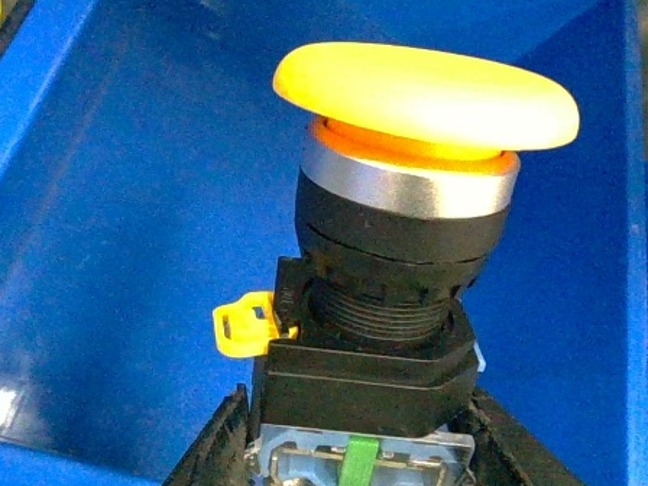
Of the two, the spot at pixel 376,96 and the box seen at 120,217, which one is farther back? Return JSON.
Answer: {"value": "box seen at 120,217"}
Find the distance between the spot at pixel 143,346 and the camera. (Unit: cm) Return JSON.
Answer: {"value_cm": 34.4}
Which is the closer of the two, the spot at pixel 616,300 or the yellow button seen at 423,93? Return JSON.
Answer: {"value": "yellow button seen at 423,93"}
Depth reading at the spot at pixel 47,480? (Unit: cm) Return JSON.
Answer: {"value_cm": 15.4}
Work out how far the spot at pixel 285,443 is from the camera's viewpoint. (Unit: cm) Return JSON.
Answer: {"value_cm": 8.6}
